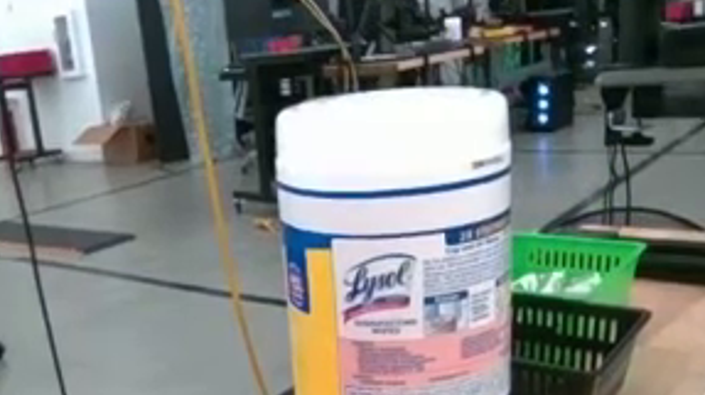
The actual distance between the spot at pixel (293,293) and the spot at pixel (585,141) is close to 4.91 meters.
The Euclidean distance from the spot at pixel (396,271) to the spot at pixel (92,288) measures 3.08 meters.
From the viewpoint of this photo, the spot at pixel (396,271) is 0.34 meters away.
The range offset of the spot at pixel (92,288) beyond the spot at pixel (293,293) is 2.83 meters.
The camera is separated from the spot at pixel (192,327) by 2.71 meters.
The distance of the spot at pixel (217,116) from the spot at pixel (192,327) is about 2.66 meters.
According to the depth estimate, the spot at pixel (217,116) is 5.16 meters from the camera.
